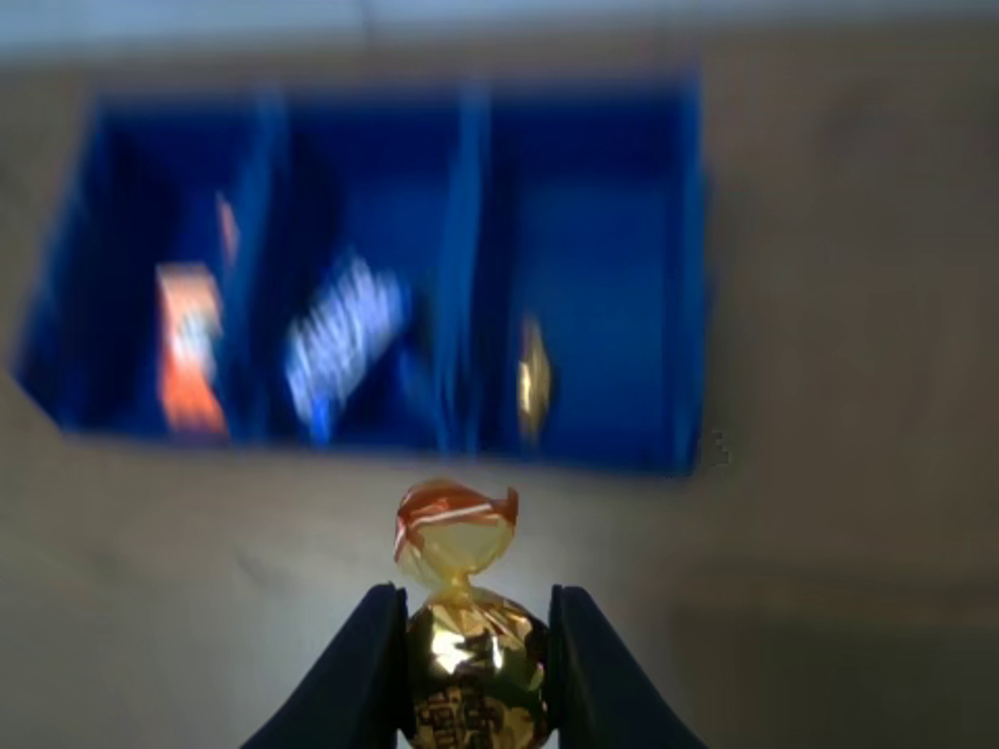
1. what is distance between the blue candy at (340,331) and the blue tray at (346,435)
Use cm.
5.0 cm
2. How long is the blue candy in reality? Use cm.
6.9 cm
